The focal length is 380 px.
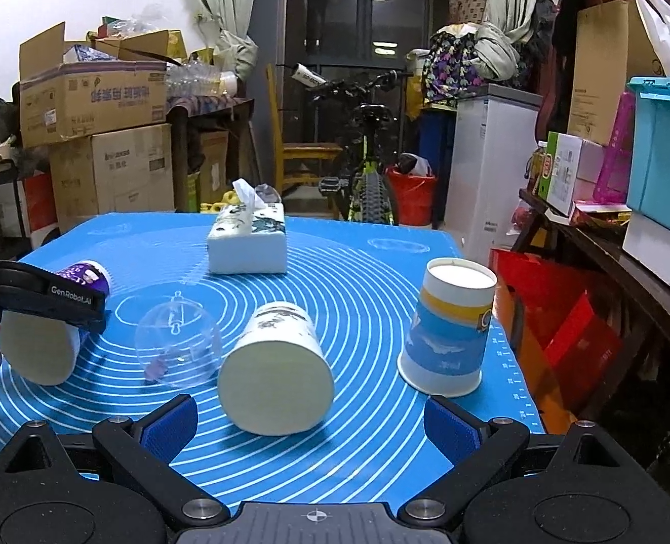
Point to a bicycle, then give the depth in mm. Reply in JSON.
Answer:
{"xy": [368, 159], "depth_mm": 1160}

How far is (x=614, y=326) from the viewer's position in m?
0.656

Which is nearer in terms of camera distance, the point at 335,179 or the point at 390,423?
the point at 390,423

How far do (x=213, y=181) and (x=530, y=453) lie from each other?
1.800 metres

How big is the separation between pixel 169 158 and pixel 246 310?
113.9 cm

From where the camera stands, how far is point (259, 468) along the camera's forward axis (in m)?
0.190

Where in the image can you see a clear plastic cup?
[176,346]

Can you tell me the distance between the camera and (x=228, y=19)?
163.6 cm

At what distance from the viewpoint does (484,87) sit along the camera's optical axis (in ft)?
4.122

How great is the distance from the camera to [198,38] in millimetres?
1764

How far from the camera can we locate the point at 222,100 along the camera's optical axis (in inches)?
59.30

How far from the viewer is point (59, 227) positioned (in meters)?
1.032

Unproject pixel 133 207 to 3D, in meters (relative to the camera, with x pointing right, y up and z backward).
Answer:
(-0.659, 0.227, -1.117)

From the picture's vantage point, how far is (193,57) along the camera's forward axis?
1.701 m

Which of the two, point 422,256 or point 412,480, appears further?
point 422,256

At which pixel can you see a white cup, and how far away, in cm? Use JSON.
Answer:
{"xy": [277, 367], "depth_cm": 20.0}

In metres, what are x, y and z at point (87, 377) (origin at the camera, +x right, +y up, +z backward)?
(-0.195, -0.079, -0.243)

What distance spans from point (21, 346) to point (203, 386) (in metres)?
0.153

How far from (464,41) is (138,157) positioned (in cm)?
169.7

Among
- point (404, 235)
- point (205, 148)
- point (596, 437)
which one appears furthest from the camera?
point (205, 148)
